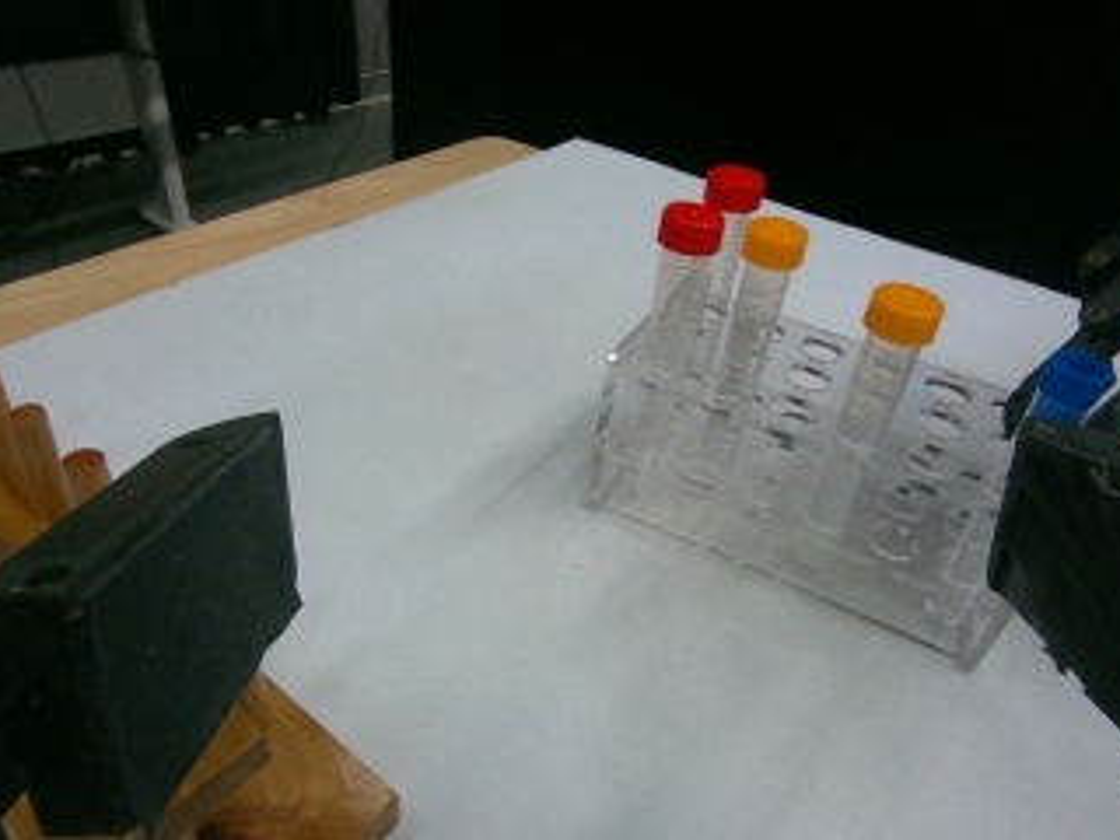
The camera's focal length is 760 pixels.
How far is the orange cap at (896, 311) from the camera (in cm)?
20.3
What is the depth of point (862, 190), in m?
1.03
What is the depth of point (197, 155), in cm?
219.4
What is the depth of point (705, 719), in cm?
24.1
